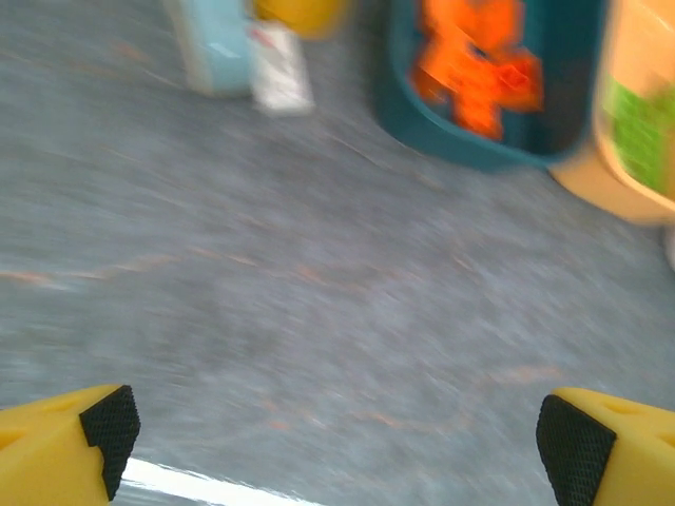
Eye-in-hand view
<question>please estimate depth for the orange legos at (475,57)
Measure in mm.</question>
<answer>338mm</answer>
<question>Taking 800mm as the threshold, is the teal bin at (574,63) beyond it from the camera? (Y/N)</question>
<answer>N</answer>
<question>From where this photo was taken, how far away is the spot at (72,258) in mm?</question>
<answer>242mm</answer>
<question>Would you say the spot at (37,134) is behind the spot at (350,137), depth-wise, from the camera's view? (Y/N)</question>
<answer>N</answer>
